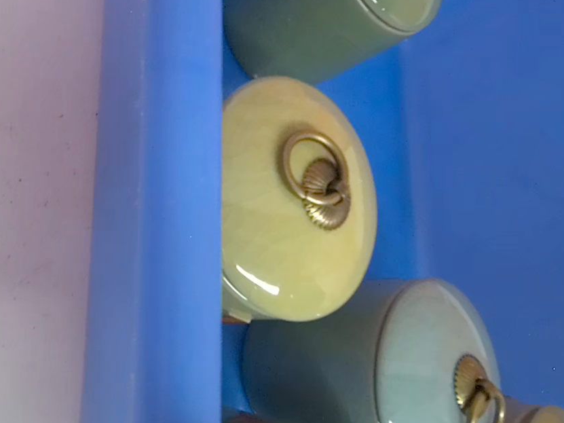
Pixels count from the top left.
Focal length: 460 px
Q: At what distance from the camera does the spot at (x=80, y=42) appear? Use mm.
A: 205 mm from the camera.
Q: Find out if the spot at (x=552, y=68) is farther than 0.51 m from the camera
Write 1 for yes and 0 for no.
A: 0
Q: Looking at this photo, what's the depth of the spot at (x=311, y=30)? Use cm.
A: It's about 23.5 cm away.
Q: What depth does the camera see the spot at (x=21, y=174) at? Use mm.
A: 177 mm, roughly.
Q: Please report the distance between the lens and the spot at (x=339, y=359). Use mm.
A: About 193 mm.
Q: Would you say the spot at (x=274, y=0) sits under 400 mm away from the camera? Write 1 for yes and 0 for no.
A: 1
